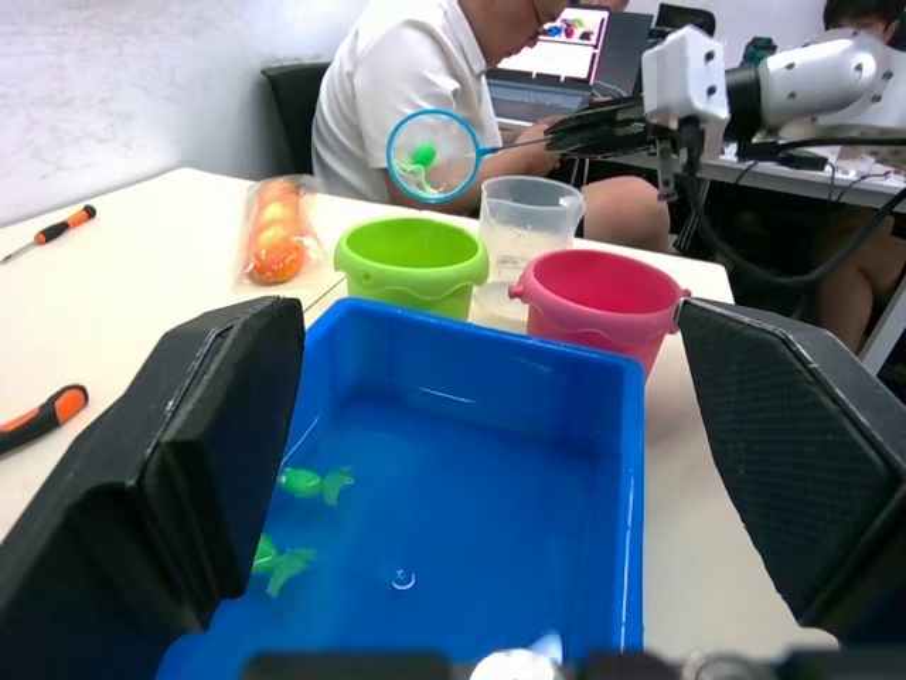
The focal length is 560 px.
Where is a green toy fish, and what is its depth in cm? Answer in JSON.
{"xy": [303, 482], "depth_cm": 29.2}
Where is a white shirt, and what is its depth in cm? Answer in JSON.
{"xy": [411, 57], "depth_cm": 84.9}
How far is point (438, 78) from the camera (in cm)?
85.7
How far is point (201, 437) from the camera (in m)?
0.058
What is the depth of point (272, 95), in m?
0.941
